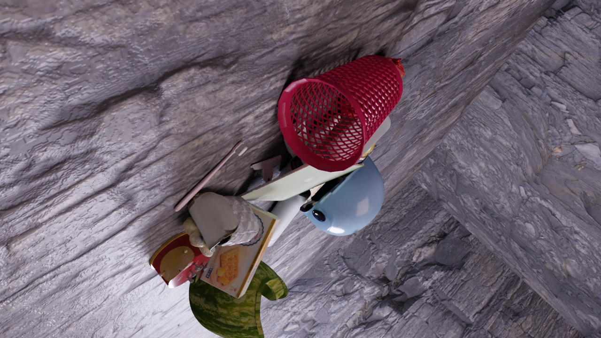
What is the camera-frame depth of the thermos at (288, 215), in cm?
127.3
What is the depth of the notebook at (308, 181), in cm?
98.7
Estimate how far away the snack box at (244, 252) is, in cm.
101.7
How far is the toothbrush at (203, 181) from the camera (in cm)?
80.4
